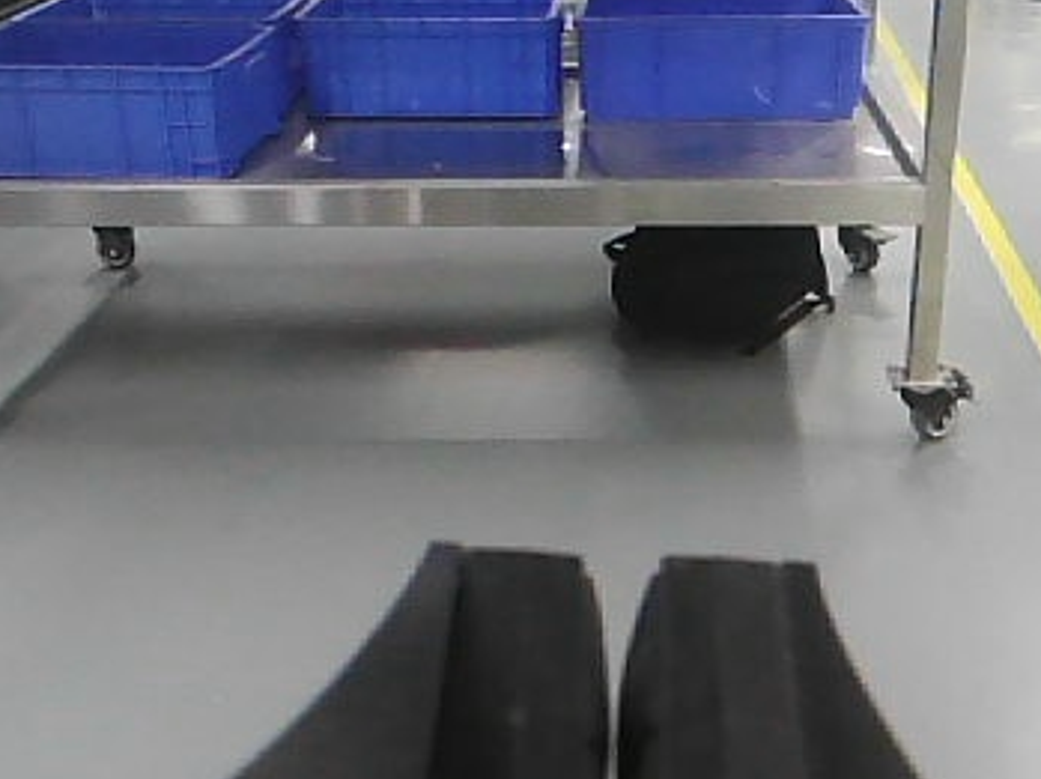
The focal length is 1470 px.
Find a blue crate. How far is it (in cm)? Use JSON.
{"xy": [675, 52], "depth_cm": 225.4}
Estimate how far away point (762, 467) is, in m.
2.026
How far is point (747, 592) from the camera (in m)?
0.102
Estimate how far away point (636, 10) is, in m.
2.457
